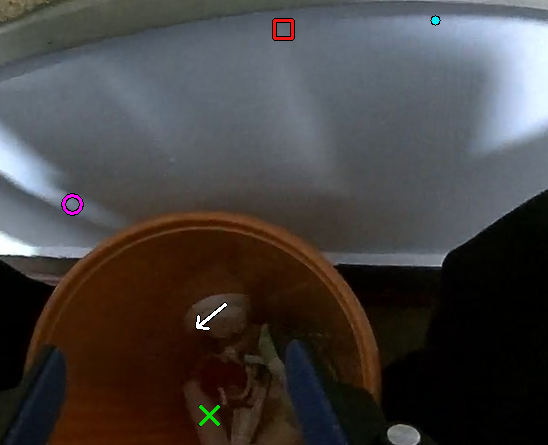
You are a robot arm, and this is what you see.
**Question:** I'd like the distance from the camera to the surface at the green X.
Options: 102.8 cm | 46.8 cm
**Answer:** 46.8 cm

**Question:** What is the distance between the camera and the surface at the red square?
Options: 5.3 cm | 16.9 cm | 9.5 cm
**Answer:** 16.9 cm

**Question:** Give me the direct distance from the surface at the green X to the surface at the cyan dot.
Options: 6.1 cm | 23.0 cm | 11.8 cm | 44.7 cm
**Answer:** 44.7 cm

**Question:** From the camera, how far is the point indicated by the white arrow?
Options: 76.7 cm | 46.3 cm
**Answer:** 46.3 cm

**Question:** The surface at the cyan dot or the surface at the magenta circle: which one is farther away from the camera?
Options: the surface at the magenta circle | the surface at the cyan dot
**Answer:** the surface at the magenta circle

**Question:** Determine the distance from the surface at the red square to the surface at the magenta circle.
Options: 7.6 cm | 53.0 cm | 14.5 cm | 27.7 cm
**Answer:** 27.7 cm

